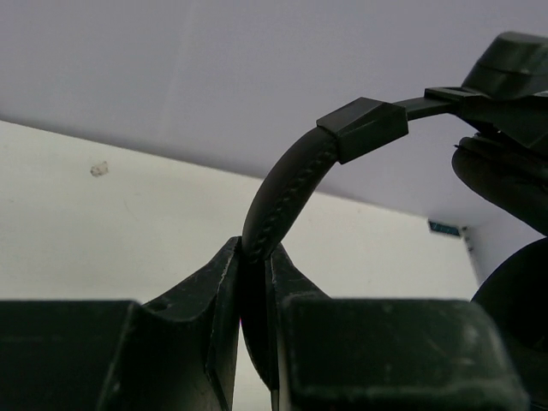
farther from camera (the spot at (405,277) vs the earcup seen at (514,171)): The spot at (405,277)
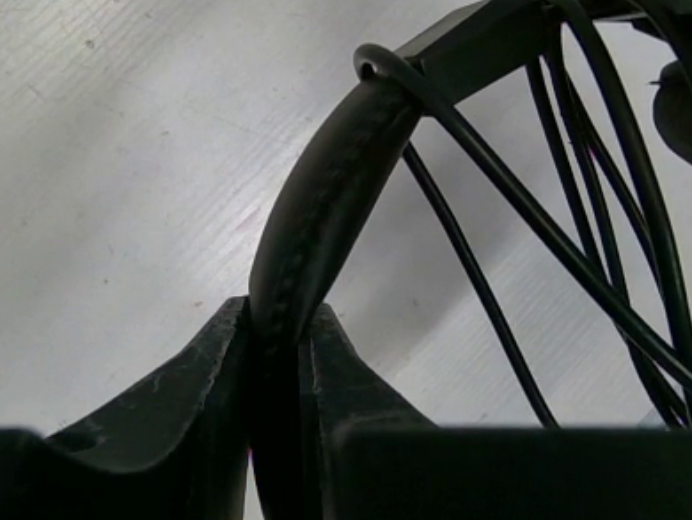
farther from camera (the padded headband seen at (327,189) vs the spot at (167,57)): The spot at (167,57)
